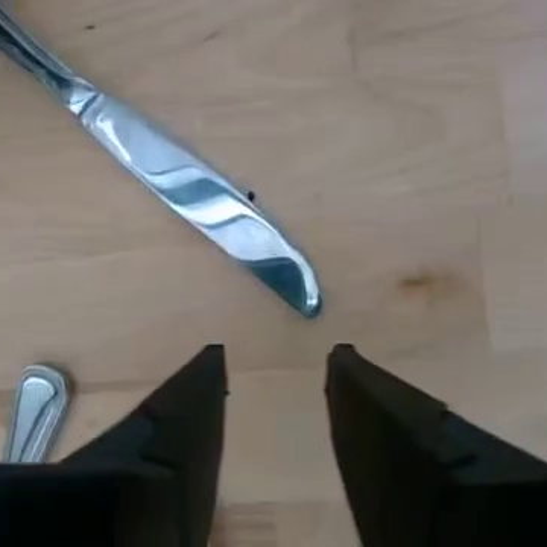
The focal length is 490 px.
Question: If you cut out the knife located at (195, 190) and the slim silver handle located at (40, 404) and pasted them in a row reversing their left-to-right order, which would be leftmost, the knife located at (195, 190) or the slim silver handle located at (40, 404)?
Answer: The knife.

Question: Trading the positions of the slim silver handle located at (40, 404) and the knife located at (195, 190), which of them, the knife located at (195, 190) or the slim silver handle located at (40, 404), moves to the right?
Answer: The slim silver handle.

